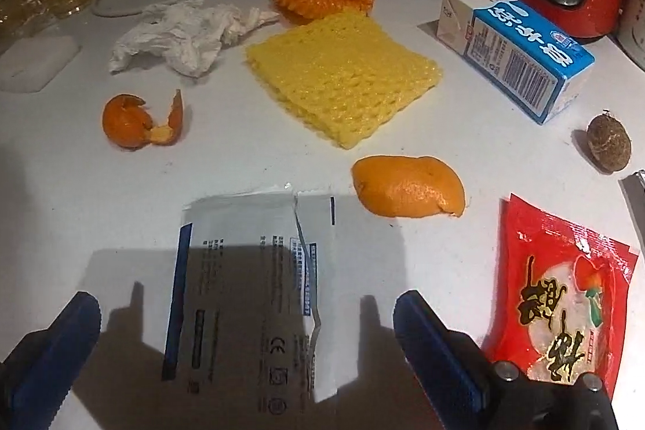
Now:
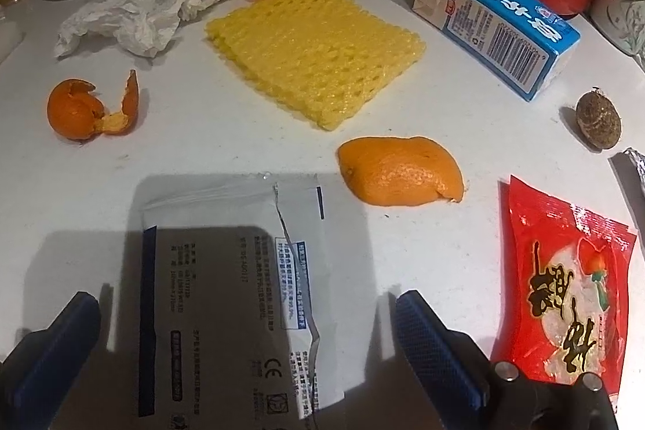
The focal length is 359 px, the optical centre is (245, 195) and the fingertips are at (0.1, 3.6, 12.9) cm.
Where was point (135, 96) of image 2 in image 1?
[180, 112]
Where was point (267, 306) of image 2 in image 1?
[278, 294]
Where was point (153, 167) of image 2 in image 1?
[194, 174]
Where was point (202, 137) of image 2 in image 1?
[237, 150]
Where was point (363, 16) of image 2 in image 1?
[387, 43]
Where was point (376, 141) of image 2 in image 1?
[387, 159]
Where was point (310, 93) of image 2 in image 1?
[331, 115]
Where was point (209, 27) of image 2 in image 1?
[248, 51]
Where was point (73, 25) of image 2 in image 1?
[126, 44]
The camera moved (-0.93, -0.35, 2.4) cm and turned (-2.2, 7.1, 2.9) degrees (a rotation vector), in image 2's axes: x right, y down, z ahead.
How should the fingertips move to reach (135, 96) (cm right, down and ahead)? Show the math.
Match in image 1: (180, 112)
Lens distortion: small
Corrected for the turn = (180, 112) rotated by (2.2, -7.1, -2.9) degrees = (127, 99)
Parallax in x = 127 - 135 = -8 px, too small to triangulate
Estimated depth ~ 15.2 cm
Right of the camera ~ -4.9 cm
Down from the camera ~ -4.5 cm
Offset = (right, down, depth) - fingertips = (-4.9, -4.5, 15.2) - (0.1, 3.6, 12.9) = (-5.0, -8.1, 2.3) cm
Would closing now pinch that exact spot? no
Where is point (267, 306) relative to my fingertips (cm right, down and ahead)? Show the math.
Match in image 1: (278, 294)
Lens distortion: small
Corrected for the turn = (278, 294) rotated by (2.2, -7.1, -2.9) degrees = (238, 278)
Parallax in x = 238 - 267 = -29 px
Pixels from centre = 238 - 245 = -7 px
Depth = (focal length * move right - pixels from centre * move ahead) / parallax = (359 * (-0.93) - (-7) * 2.4) / (-29) = (-333.87 - (-16.8)) / (-29) = -317.07 / (-29) = 10.9 cm
Right of the camera = (x - centre x) * depth / focal length = (267 - 245) * 10.9 / 359 = 0.7 cm
Down from the camera = (y - centre y) * depth / focal length = (306 - 195) * 10.9 / 359 = 3.4 cm
Offset = (right, down, depth) - fingertips = (0.7, 3.4, 10.9) - (0.1, 3.6, 12.9) = (0.6, -0.2, -2.0) cm
Would closing now pinch that exact spot? yes
